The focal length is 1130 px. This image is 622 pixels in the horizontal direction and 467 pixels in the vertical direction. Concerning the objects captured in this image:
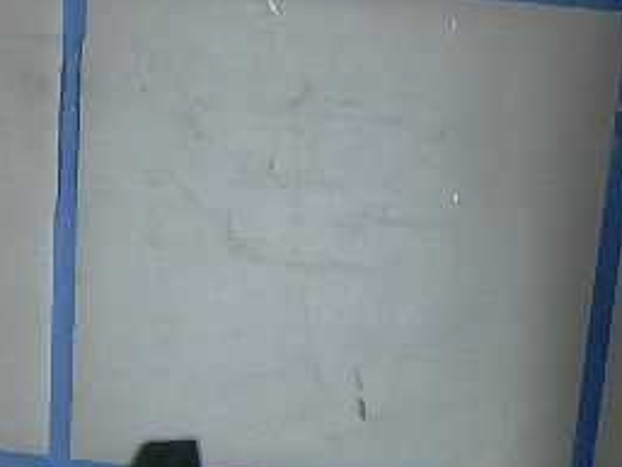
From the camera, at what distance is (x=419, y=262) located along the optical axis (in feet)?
1.63

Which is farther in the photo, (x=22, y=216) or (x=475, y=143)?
(x=22, y=216)

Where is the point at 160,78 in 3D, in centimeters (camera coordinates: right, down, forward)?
(-6.3, -6.6, 49.4)

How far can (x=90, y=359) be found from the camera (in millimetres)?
533

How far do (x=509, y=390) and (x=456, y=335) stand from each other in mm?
35

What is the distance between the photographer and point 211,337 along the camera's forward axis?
0.52m

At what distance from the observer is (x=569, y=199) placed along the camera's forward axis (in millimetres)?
479

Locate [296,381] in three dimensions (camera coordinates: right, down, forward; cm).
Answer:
(-0.6, 6.7, 52.0)

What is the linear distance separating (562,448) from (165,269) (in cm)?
19.6

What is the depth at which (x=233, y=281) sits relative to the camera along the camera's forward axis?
0.51 metres

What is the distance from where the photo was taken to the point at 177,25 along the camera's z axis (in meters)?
0.49

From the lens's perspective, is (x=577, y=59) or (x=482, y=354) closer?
(x=577, y=59)

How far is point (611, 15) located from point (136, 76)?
203 millimetres

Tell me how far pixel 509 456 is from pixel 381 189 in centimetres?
13.6

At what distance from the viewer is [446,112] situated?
0.48m

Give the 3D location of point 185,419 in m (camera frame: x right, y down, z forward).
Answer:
(-0.056, 0.085, 0.534)

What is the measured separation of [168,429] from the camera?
21.11 inches

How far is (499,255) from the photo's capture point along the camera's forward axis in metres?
0.49

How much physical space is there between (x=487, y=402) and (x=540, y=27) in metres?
0.17

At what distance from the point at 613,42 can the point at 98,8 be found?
0.22 metres

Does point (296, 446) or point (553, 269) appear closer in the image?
point (553, 269)
